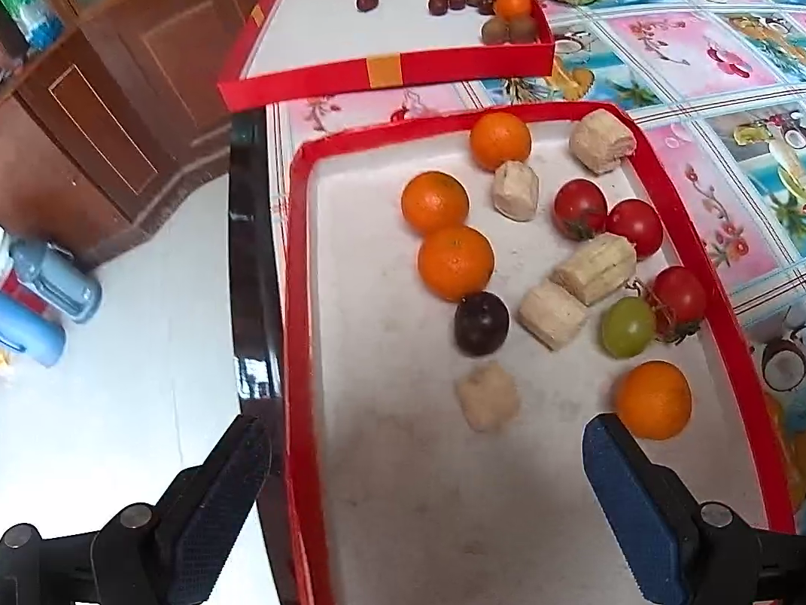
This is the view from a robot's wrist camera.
Locate a green tomato and estimate the distance from the camera (meters). Return JSON.
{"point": [627, 327], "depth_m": 0.197}

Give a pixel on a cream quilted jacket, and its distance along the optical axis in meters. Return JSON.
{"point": null, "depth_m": null}

What's the actual width across the dark plum at 481,322 (meters)? Return JSON.
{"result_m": 0.025}

